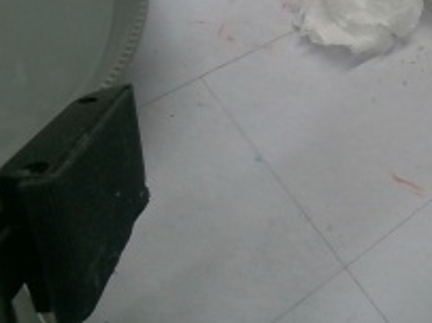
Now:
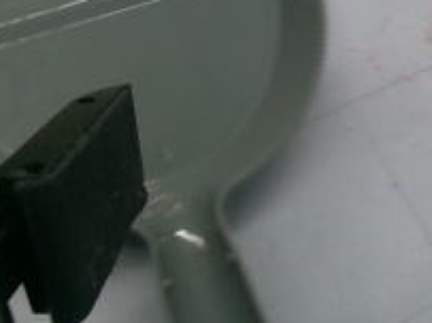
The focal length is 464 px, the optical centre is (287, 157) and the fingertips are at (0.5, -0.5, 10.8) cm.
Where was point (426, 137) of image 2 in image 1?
[290, 103]
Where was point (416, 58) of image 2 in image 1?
[272, 25]
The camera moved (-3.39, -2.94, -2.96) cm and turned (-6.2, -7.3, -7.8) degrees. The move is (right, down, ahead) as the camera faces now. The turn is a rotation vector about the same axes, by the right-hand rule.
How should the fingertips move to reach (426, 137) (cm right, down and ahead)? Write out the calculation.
In image 1: (290, 103)
Lens distortion: small
Without the rotation = (290, 103) rotated by (6.2, 7.3, 7.8) degrees = (361, 56)
Shift in y = 56 - 137 = -81 px
Pixels from centre = 56 - 157 = -101 px
Depth = (focal length * move down - pixels from centre * move ahead) / shift = (464 * (-2.94) - (-101) * (-2.96)) / (-81) = (-1364.16 - 298.96) / (-81) = -1663.12 / (-81) = 20.5 cm
Right of the camera = (x - centre x) * depth / focal length = (426 - 287) * 20.5 / 464 = 6.1 cm
Down from the camera = (y - centre y) * depth / focal length = (137 - 157) * 20.5 / 464 = -0.9 cm
Offset = (right, down, depth) - fingertips = (6.1, -0.9, 20.5) - (0.5, -0.5, 10.8) = (5.6, -0.4, 9.7) cm
Between the fingers? no
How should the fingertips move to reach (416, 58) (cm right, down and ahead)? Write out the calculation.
In image 1: (272, 25)
Lens distortion: small
Without the rotation = (272, 25) rotated by (6.2, 7.3, 7.8) degrees = (354, -29)
Shift in y = -29 - 58 = -87 px
Pixels from centre = -29 - 157 = -186 px
Depth = (focal length * move down - pixels from centre * move ahead) / shift = (464 * (-2.94) - (-186) * (-2.96)) / (-87) = (-1364.16 - 550.56) / (-87) = -1914.72 / (-87) = 22.0 cm
Right of the camera = (x - centre x) * depth / focal length = (416 - 287) * 22.0 / 464 = 6.1 cm
Down from the camera = (y - centre y) * depth / focal length = (58 - 157) * 22.0 / 464 = -4.7 cm
Offset = (right, down, depth) - fingertips = (6.1, -4.7, 22.0) - (0.5, -0.5, 10.8) = (5.6, -4.2, 11.2) cm
Between the fingers? no
